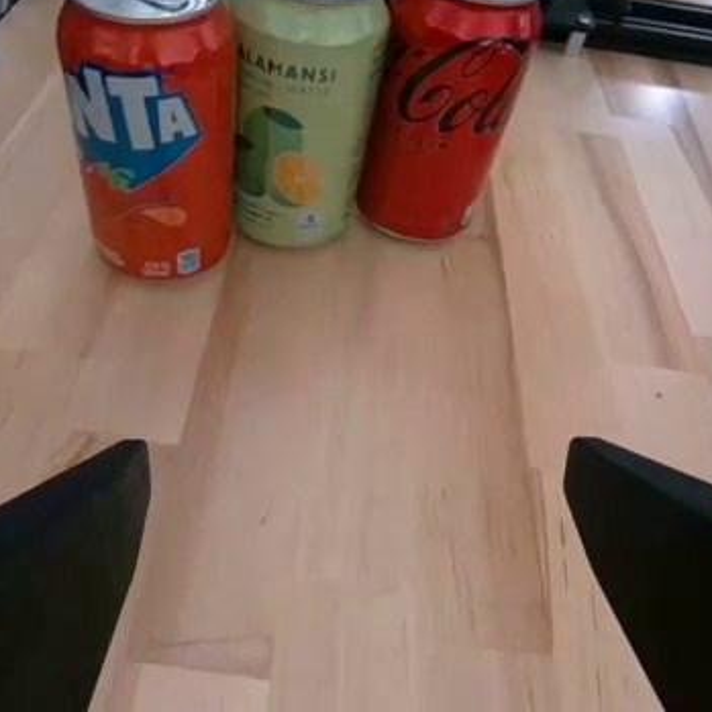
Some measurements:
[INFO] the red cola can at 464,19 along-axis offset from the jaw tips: 194 millimeters
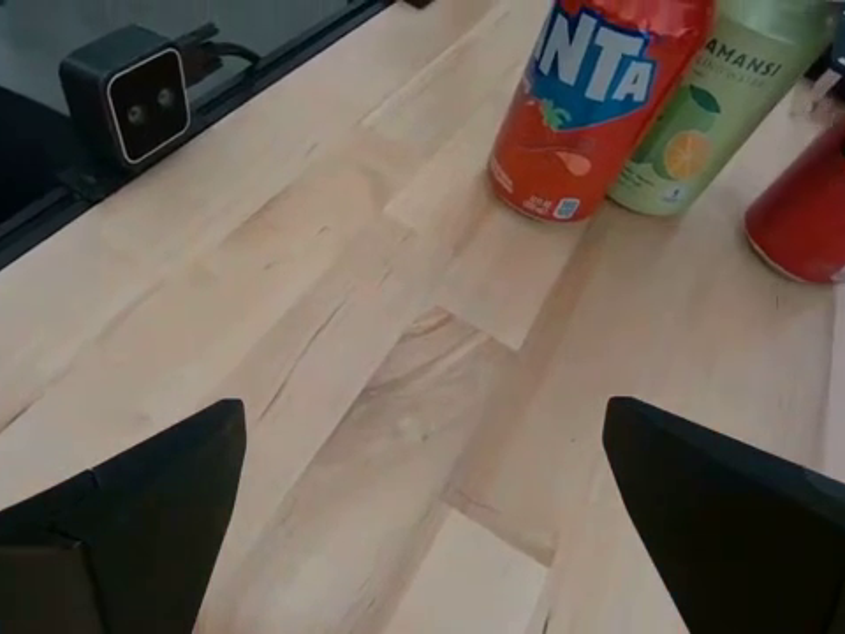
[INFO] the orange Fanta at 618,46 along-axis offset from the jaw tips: 152 millimeters
